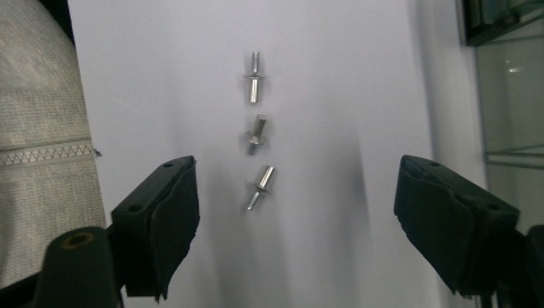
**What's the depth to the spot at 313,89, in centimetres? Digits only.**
12

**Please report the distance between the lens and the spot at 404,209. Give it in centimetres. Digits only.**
9

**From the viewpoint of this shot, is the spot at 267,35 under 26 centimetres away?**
Yep

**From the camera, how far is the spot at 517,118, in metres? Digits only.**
0.12

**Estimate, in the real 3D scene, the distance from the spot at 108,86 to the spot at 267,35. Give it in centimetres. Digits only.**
7

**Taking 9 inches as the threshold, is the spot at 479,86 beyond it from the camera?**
Nope

